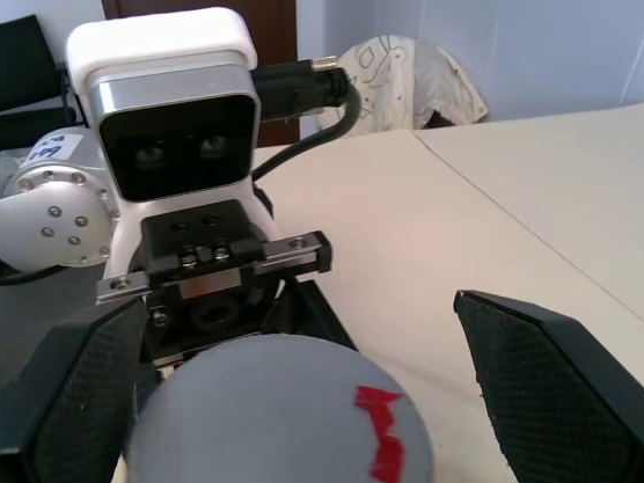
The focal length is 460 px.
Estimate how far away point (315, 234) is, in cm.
15.8
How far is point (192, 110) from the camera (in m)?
0.114
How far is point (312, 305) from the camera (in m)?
0.149
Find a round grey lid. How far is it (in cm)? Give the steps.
Pixel: (254, 448)
Edge pixels: (130, 445), (429, 445)
Span in pixels = 429 - 130 = 299 px
Actual span ~ 4.9 cm
Distance from the camera = focal length * actual span / span in pixels = 460 * 4.9 / 299 = 7.5 cm
